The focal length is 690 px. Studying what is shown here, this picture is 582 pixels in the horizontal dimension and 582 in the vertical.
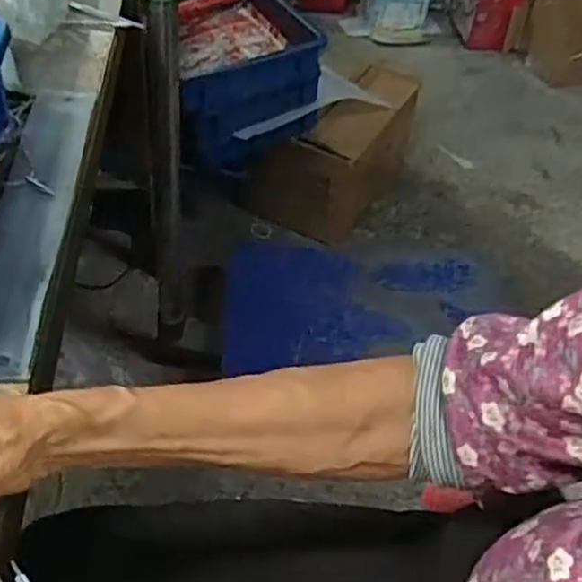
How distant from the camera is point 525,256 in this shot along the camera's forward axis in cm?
157.9

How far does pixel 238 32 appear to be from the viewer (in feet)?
5.116

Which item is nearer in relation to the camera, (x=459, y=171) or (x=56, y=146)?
(x=56, y=146)

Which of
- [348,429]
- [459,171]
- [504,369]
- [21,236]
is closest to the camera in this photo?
[504,369]

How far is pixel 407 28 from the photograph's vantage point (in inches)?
103.09

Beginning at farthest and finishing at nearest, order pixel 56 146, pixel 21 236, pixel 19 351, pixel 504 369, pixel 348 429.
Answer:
pixel 56 146 > pixel 21 236 > pixel 19 351 > pixel 348 429 > pixel 504 369

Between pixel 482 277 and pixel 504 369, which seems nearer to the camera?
pixel 504 369

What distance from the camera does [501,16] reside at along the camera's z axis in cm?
234.5

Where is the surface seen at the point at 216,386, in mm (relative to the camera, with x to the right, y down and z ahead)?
(-38, 48, 343)

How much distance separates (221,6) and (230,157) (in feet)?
1.441

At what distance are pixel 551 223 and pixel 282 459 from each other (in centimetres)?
154.3

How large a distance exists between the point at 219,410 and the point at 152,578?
180mm

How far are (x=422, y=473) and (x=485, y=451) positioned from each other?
3.8cm

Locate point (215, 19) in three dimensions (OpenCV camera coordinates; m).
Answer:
(-0.184, -0.648, 1.635)

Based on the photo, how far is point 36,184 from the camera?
1.767 feet

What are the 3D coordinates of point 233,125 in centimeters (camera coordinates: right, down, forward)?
(-12.1, -33.8, 140.1)

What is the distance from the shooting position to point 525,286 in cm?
148.3

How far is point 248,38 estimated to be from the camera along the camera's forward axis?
4.984 ft

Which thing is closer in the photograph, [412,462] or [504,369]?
[504,369]

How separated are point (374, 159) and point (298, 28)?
33.1cm

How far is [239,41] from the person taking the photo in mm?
1511

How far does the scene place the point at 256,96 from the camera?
1.361 metres

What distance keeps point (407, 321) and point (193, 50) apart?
0.748 meters
